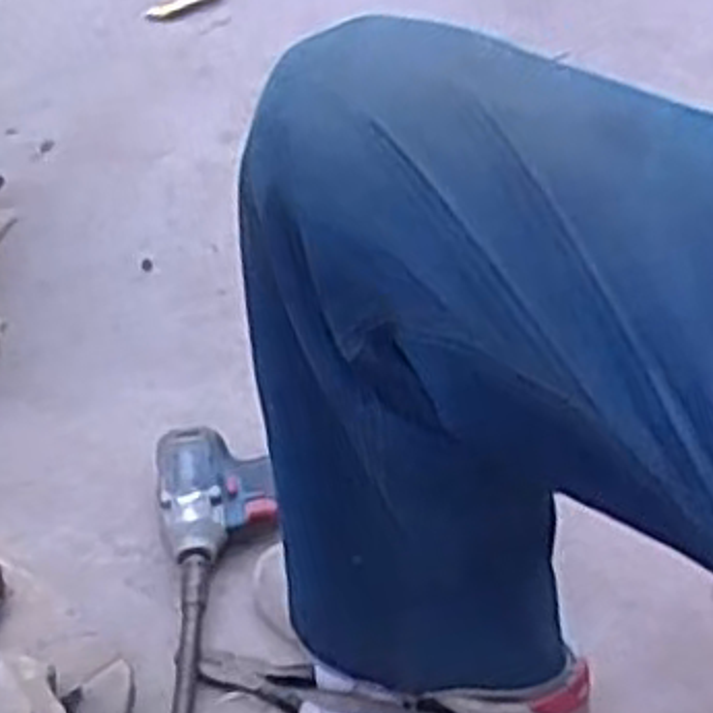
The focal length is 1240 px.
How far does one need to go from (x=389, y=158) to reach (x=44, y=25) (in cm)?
113.5

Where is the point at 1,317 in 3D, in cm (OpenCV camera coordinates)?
(-33.5, -3.8, 115.4)

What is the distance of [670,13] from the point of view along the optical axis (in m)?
1.625

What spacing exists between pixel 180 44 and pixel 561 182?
3.544 ft

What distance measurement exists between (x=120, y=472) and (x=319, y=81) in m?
0.560

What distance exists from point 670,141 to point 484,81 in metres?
0.083

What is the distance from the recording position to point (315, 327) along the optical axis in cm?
60.0

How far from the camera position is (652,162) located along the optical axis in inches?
21.83

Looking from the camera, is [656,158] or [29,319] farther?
[29,319]

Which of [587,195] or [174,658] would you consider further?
[174,658]

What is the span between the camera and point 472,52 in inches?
22.23

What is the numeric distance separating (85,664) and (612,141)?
0.486 meters

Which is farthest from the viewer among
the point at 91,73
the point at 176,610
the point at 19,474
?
the point at 91,73

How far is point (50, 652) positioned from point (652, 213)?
49.5cm

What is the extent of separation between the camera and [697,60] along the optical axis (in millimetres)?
1564

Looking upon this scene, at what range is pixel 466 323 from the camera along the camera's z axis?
560 mm

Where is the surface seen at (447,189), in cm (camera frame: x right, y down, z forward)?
(3.7, -6.9, 53.8)

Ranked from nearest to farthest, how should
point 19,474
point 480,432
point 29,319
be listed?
1. point 480,432
2. point 19,474
3. point 29,319

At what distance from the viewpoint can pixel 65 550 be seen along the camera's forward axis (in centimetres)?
97.1

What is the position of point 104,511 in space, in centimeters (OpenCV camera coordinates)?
(-20.9, 12.8, 100.6)

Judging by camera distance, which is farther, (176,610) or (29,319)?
(29,319)

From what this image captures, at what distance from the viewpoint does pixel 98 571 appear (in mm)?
954

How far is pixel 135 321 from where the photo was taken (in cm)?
117.4
